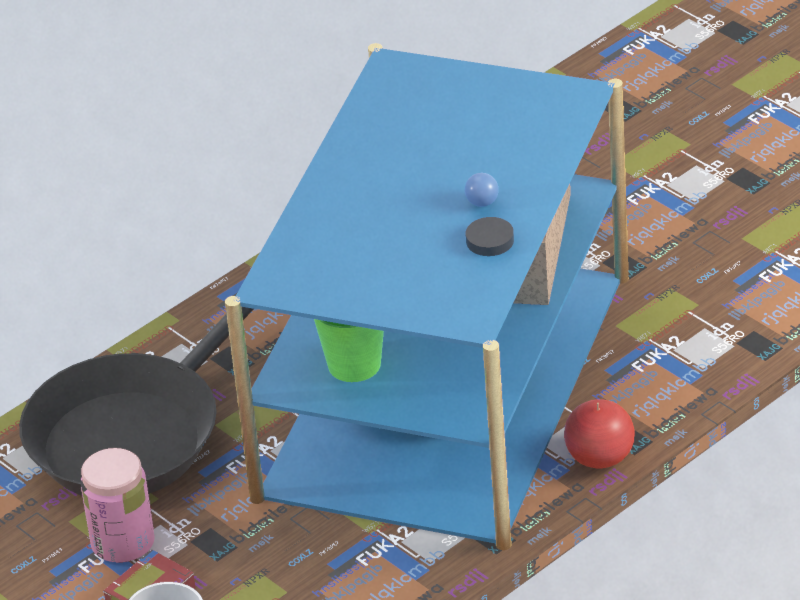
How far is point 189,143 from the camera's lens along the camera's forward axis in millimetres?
6198

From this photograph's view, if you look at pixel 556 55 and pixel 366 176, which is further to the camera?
pixel 556 55

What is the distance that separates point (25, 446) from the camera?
435.8 cm

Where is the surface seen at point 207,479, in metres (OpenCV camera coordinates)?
(-0.232, 0.216, 4.358)

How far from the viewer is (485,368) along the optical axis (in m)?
4.055

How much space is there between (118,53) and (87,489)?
2.309m

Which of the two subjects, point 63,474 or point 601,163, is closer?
point 63,474

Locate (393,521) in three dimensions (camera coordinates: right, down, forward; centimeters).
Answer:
(-0.8, 26.1, 427.5)

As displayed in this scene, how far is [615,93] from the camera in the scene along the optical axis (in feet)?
14.412

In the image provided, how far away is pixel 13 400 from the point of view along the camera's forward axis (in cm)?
571.9

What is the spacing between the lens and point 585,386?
14.573ft

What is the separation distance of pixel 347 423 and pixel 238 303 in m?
0.343

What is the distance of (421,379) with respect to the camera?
4.232 metres

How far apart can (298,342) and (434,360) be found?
167 mm

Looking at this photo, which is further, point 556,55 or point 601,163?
point 556,55

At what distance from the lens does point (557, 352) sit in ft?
14.712

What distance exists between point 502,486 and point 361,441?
275 millimetres
